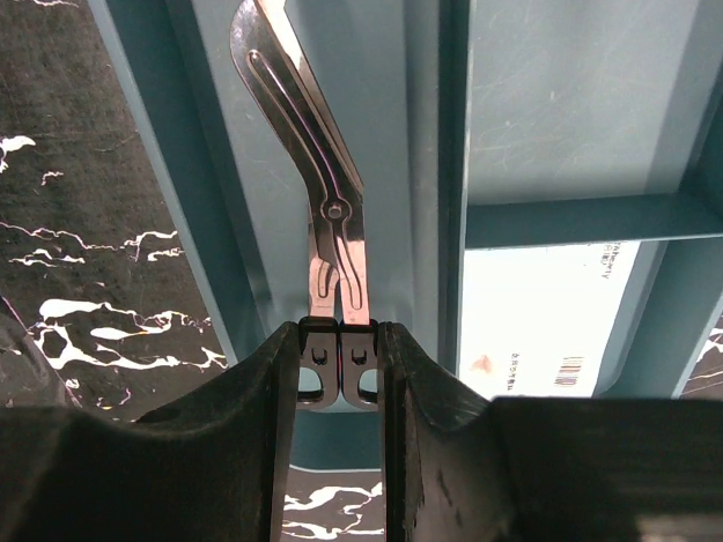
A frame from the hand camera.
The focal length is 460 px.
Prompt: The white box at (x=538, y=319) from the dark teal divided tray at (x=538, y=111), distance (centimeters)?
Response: 7.5 centimeters

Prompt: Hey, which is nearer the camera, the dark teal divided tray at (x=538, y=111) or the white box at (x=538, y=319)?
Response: the dark teal divided tray

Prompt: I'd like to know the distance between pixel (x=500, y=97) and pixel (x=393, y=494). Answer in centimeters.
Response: 10.5 centimeters

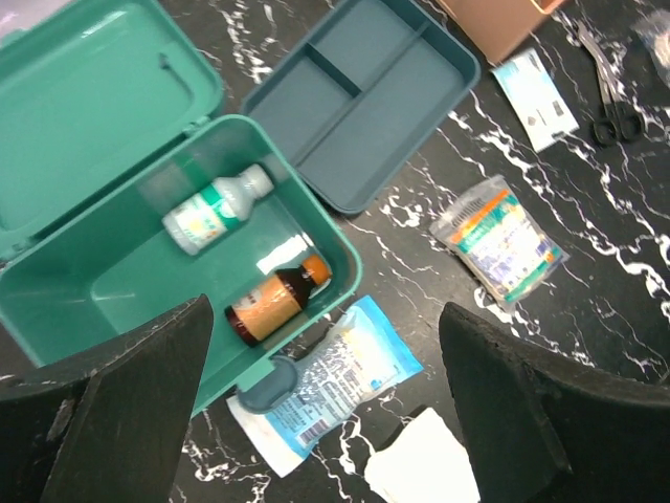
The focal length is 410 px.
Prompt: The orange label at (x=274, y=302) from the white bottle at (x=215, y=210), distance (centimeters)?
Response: 9.7 centimeters

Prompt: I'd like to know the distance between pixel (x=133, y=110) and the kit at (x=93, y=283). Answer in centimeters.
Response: 16.9 centimeters

